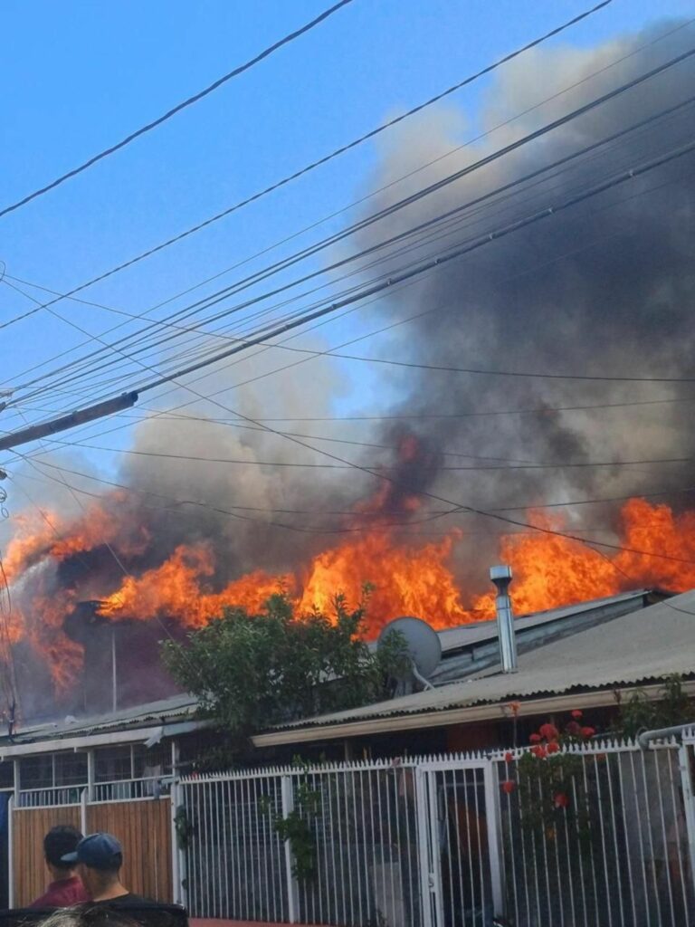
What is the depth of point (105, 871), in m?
4.449
